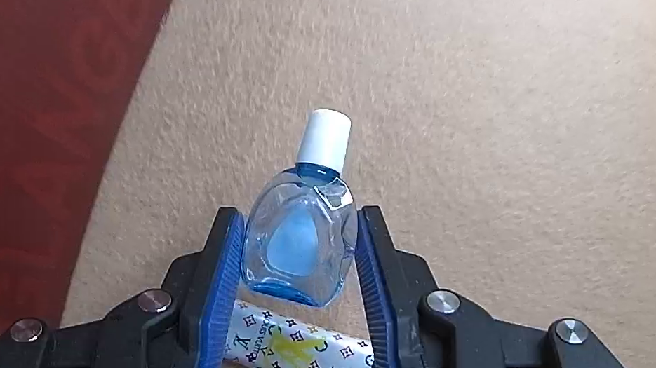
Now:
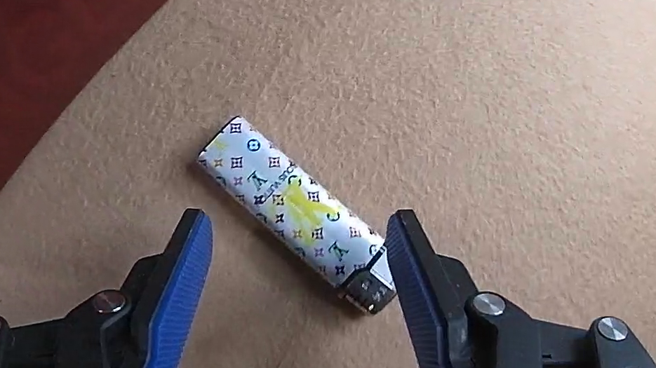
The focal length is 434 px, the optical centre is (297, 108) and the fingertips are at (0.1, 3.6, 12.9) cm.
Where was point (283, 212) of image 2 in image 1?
[276, 360]
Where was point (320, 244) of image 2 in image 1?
out of view
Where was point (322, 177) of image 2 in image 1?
[298, 317]
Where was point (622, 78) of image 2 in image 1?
[568, 57]
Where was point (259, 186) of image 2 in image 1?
[245, 345]
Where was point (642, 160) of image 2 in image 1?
[617, 132]
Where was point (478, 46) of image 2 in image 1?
[404, 109]
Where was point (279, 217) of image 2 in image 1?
[275, 365]
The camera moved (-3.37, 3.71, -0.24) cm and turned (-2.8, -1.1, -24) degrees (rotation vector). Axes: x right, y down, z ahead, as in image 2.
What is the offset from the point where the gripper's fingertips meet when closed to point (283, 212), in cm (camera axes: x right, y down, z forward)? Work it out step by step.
In image 1: (276, 360)
Lens distortion: too large to triangulate
Estimated depth ≈ 13.8 cm
Right of the camera = (x - centre x) · depth / focal length = (283 - 297) · 13.8 / 434 = -0.4 cm
Down from the camera = (y - centre y) · depth / focal length = (212 - 108) · 13.8 / 434 = 3.3 cm
Offset = (right, down, depth) - fingertips = (-0.4, 3.3, 13.8) - (0.1, 3.6, 12.9) = (-0.5, -0.3, 0.9) cm
Would closing now pinch that exact spot? maybe
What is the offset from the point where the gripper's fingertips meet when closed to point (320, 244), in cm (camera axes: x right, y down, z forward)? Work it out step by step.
In image 1: out of view, so can't triangulate
Estimated depth ≈ 13.5 cm
Right of the camera ≈ 0.7 cm
Down from the camera ≈ 4.4 cm
Offset = (right, down, depth) - fingertips = (0.7, 4.4, 13.5) - (0.1, 3.6, 12.9) = (0.6, 0.8, 0.6) cm
Would closing now pinch that exact spot? yes
